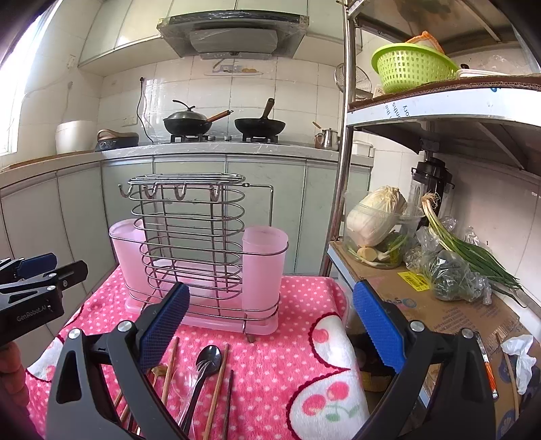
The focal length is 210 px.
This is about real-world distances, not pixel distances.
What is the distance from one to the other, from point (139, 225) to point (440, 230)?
625 millimetres

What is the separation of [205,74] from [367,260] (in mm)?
1653

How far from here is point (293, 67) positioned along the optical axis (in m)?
1.30

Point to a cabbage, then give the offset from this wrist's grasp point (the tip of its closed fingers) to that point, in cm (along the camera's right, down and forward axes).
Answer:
(375, 217), offset (25.0, -5.1, 32.7)

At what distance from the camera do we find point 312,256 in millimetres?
1206

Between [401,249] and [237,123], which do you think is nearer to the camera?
[401,249]

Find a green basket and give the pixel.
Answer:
(411,68)

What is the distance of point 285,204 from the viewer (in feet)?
3.55

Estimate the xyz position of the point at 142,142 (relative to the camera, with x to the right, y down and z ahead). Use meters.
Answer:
(-1.046, -0.658, 1.367)

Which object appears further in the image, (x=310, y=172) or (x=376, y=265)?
(x=310, y=172)

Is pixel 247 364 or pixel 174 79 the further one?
pixel 174 79

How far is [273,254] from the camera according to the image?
0.25 meters

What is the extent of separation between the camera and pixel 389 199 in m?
0.48

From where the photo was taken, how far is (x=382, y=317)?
0.242 feet

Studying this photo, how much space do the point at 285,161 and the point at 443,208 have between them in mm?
746

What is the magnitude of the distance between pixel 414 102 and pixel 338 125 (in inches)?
55.09

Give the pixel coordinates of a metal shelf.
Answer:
[440, 102]

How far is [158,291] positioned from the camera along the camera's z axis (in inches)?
11.95

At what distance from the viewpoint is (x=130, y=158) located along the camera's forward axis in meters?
0.91

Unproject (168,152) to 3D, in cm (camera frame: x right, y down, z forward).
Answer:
(-52.1, -35.8, 92.0)
